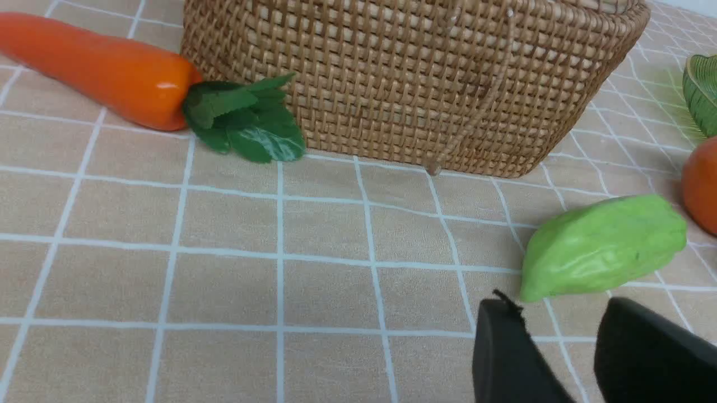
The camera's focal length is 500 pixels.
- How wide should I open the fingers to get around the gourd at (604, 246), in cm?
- approx. 4.6 cm
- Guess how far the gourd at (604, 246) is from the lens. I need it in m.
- approx. 0.268 m
